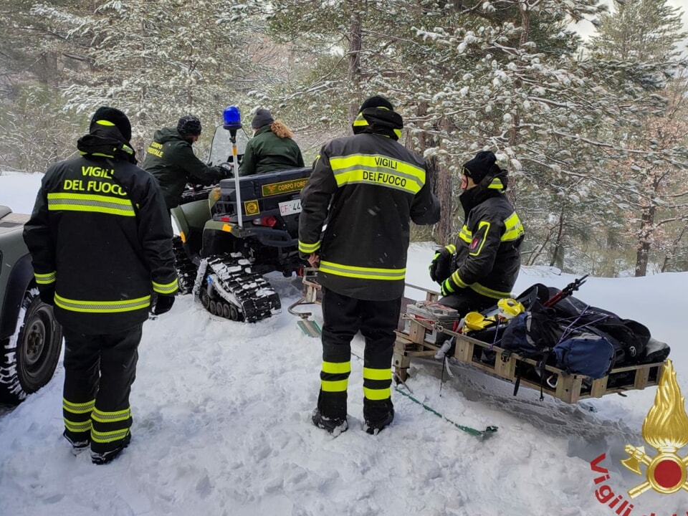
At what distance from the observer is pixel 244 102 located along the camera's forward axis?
1133 cm

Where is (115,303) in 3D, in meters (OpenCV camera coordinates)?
(-1.26, 0.25, 2.86)

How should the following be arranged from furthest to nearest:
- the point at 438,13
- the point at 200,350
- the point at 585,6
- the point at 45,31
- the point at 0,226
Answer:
the point at 45,31, the point at 438,13, the point at 585,6, the point at 200,350, the point at 0,226

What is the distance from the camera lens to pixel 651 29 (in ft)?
64.2

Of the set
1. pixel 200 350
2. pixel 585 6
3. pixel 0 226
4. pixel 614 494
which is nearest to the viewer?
pixel 614 494

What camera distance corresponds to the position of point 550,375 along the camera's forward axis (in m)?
3.20

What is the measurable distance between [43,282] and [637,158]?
435 inches

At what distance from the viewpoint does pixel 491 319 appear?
367 cm

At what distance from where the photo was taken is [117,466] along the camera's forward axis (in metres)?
2.94

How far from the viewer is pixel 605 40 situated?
791 inches

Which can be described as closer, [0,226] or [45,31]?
[0,226]

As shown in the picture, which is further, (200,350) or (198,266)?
(198,266)

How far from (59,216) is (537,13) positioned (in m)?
9.87

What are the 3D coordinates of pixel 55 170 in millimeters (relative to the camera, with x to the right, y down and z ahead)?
(-1564, -472, 2825)

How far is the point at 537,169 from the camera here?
37.9 feet

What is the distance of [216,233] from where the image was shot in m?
6.00

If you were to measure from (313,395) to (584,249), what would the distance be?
95.4ft

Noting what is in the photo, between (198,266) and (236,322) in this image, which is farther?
(198,266)

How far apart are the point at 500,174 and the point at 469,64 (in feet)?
20.5

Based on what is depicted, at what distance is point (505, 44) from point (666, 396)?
337 inches

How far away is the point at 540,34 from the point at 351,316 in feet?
30.6

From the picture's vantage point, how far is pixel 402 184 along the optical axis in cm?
329

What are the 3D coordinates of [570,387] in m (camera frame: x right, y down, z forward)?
(1.30, 0.74, 2.93)
